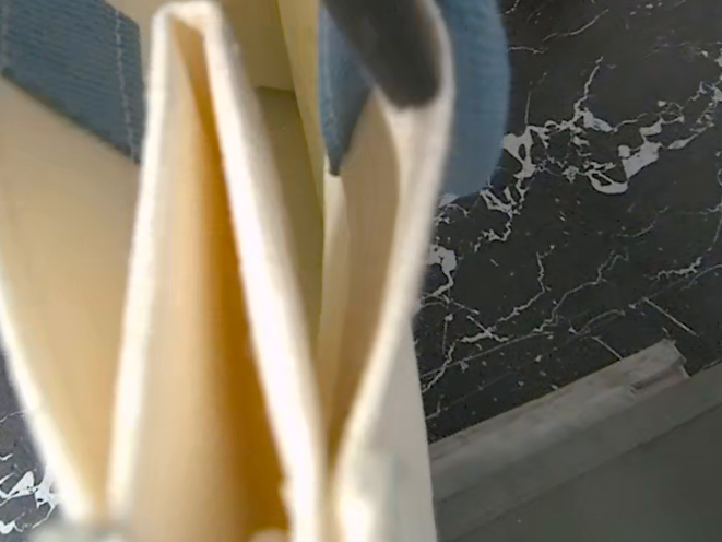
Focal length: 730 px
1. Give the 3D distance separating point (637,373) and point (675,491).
~0.068 metres
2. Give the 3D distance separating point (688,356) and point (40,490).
~0.315 metres
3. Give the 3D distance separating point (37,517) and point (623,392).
~0.273 metres
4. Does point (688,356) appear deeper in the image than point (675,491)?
yes
